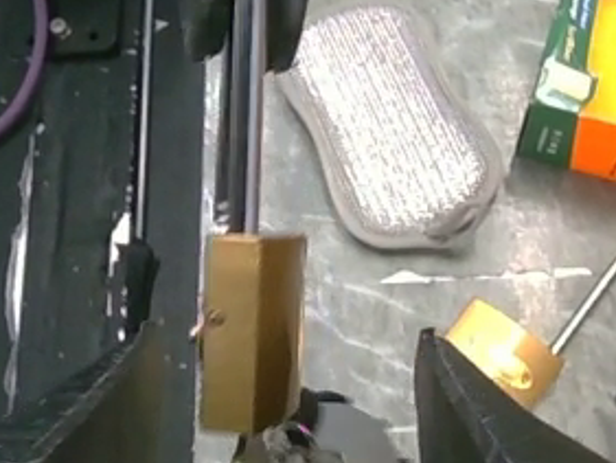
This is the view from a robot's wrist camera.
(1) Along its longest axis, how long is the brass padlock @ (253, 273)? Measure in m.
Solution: 0.026
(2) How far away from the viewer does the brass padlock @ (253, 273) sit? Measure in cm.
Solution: 11.5
